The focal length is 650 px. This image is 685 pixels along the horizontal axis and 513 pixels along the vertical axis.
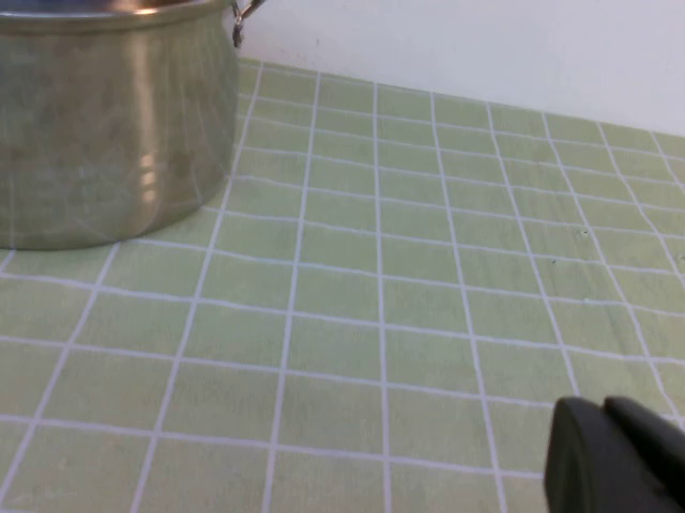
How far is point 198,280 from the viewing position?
0.358 metres

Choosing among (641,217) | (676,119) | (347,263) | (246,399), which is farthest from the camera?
(676,119)

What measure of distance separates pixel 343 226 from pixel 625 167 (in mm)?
279

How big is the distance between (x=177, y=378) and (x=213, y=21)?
0.174m

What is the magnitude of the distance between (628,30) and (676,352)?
1.000 feet

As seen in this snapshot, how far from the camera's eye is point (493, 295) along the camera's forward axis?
0.395 metres

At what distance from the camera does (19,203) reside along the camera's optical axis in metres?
0.332

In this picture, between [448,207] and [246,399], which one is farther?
[448,207]

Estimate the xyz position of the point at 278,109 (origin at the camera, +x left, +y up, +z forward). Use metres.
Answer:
(0.049, 0.130, 0.522)

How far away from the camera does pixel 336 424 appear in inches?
11.97

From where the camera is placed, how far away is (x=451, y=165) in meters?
0.505

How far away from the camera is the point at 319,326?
1.145 ft

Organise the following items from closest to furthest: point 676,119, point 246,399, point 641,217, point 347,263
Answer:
1. point 246,399
2. point 347,263
3. point 641,217
4. point 676,119

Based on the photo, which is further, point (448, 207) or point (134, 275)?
point (448, 207)

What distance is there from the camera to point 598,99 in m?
0.596

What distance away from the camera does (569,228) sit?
466 millimetres

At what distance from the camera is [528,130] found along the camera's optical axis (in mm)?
573

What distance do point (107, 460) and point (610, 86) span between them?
523 mm

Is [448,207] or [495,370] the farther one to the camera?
[448,207]

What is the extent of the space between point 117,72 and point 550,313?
0.273 metres

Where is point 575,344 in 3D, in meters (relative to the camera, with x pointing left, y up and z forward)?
(-0.135, -0.043, 0.375)

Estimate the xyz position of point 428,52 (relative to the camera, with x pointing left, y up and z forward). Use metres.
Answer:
(-0.078, 0.192, 0.575)

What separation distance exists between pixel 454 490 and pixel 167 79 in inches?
9.30
